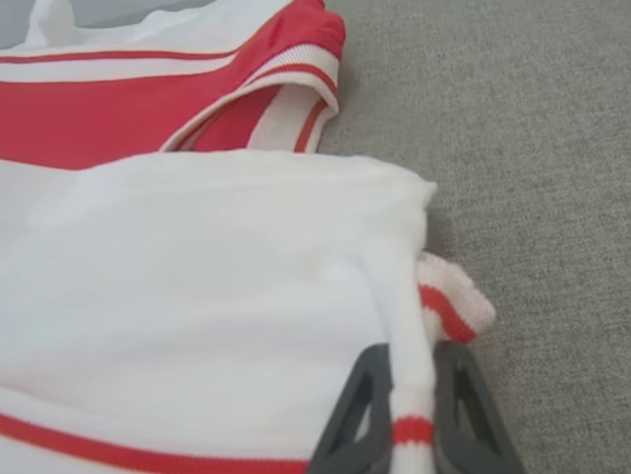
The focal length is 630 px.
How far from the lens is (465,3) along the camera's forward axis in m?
0.268

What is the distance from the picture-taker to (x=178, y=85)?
240 millimetres

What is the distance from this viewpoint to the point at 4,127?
0.250 metres

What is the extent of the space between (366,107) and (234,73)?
0.046 metres

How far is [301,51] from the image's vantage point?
214 millimetres

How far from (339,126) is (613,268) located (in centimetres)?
10.7

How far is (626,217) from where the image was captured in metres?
0.155

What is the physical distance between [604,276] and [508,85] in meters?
0.091

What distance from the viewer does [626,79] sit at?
19.8 cm

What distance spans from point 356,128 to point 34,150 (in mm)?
106

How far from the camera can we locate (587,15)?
23.6cm

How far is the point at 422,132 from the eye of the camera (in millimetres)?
204

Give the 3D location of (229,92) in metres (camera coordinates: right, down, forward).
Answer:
(-0.026, -0.045, 0.221)

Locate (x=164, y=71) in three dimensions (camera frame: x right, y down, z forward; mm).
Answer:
(-52, -57, 251)

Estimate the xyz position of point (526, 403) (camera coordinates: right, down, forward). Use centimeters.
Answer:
(4.5, 3.5, 12.7)

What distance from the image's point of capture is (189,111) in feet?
0.741
